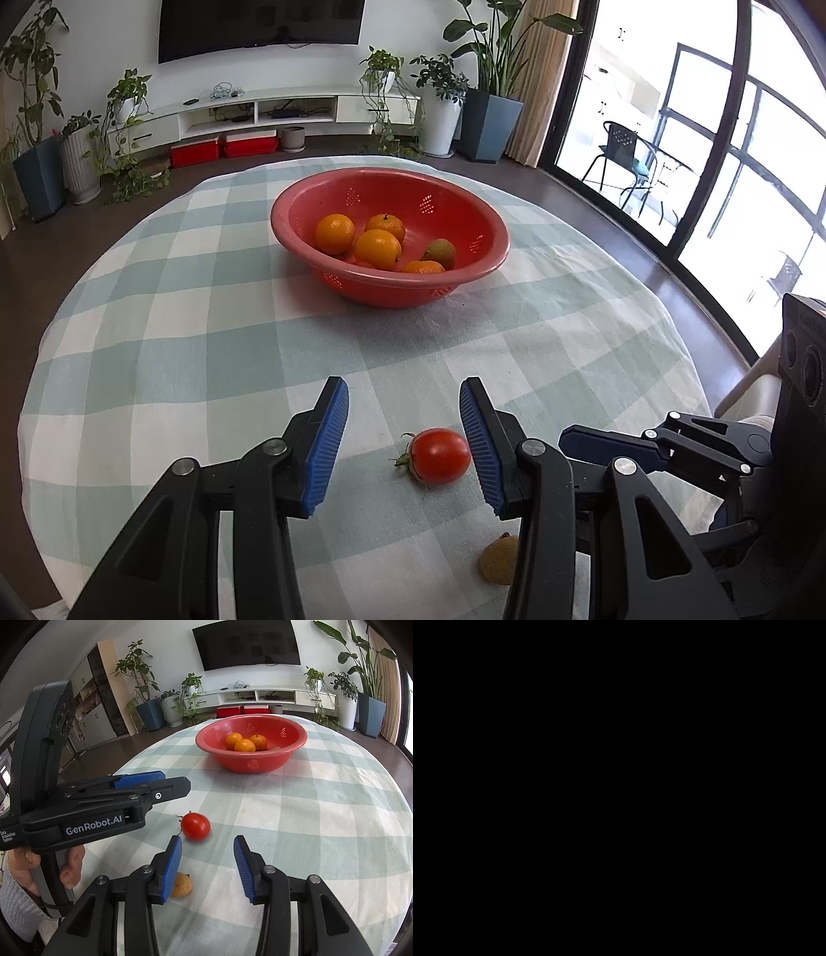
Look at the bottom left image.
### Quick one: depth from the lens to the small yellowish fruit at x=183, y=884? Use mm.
That's 125 mm.

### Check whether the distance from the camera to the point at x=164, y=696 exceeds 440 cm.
no

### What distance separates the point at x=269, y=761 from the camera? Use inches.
Looks like 8.0 in.

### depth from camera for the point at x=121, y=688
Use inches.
Looks like 84.2 in.

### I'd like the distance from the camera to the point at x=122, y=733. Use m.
Somewhere near 2.802 m.

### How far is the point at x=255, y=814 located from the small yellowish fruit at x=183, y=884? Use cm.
Somewhere around 11.7 cm.

